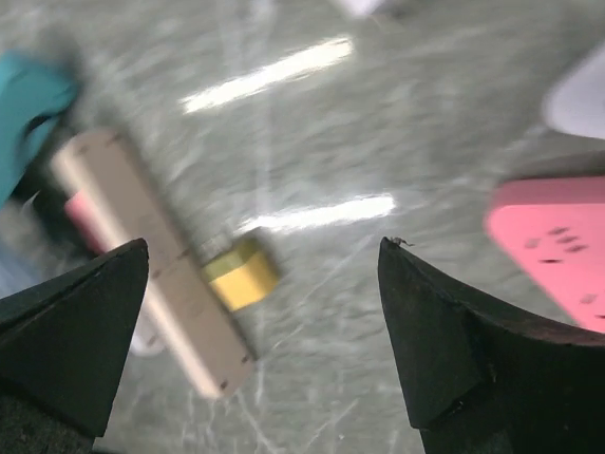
### how far sideways is the cream power strip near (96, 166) from the tool tip
[cm]
left 13.9 cm

### if the hand moves 27 cm straight ahead, does it still fall short of the cream power strip
(yes/no)
no

